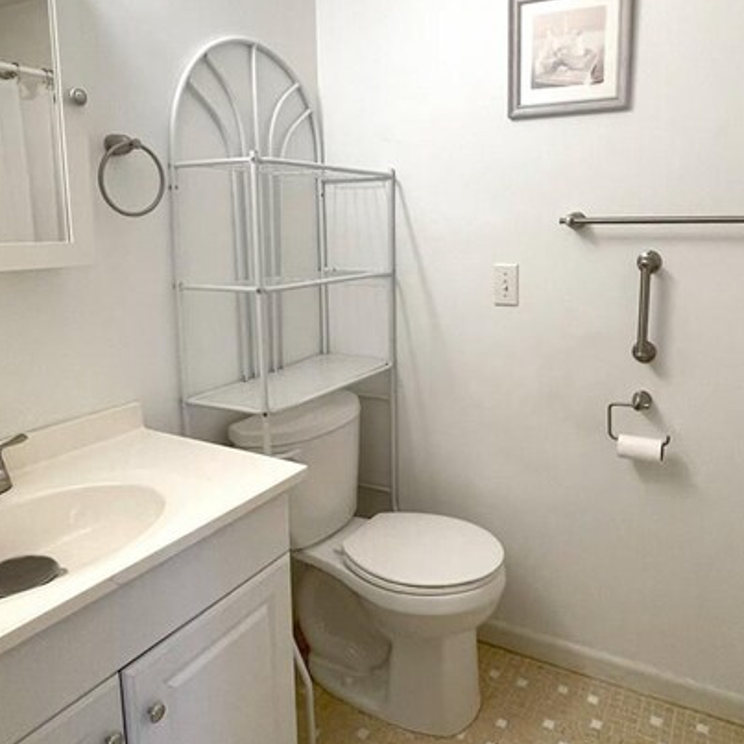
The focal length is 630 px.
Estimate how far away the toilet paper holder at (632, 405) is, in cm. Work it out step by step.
Edges: (606, 431), (650, 394)
Actual span ≈ 15.0 cm
Span in pixels = √((650 - 606)² + (431 - 394)²) = 57 px
Distance from the camera = focal length · actual span / span in pixels = 630 · 15.0 / 57 = 165.8 cm
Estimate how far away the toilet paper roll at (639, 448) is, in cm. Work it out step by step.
Edges: (616, 445), (667, 451)
Actual span ≈ 13.1 cm
Span in pixels = √((667 - 616)² + (451 - 445)²) = 51 px
Distance from the camera = focal length · actual span / span in pixels = 630 · 13.1 / 51 = 161.8 cm
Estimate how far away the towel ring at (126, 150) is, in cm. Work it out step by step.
Edges: (131, 136), (131, 219)
Actual span ≈ 18.2 cm
Span in pixels = 219 - 136 = 83 px
Distance from the camera = focal length · actual span / span in pixels = 630 · 18.2 / 83 = 138.1 cm
